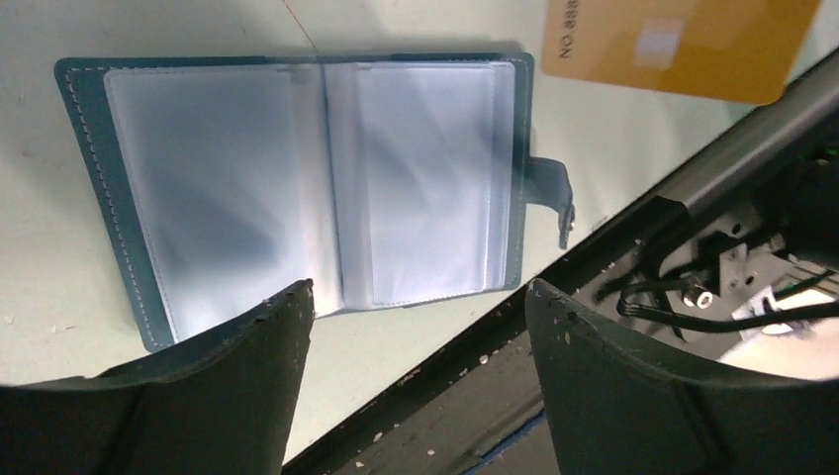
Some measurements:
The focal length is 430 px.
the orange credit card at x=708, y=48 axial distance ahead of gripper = 0.010 metres
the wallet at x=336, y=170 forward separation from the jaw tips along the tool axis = 0.045 metres
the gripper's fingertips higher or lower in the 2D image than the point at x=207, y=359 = Higher
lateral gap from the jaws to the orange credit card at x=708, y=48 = Right by 0.065 metres
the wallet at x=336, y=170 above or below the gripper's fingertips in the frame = Above
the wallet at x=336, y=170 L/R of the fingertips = Left
